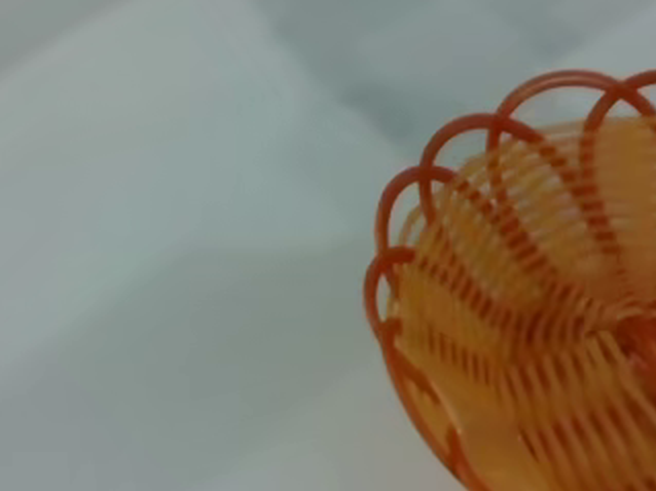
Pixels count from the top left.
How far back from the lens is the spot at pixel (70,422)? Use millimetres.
About 342 millimetres

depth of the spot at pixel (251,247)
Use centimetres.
About 38.9 centimetres

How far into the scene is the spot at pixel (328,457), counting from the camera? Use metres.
About 0.320 metres

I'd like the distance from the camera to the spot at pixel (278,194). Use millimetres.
About 408 millimetres

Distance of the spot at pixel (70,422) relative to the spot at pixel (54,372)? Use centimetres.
About 2.1 centimetres

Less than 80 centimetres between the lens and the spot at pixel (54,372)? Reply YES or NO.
YES

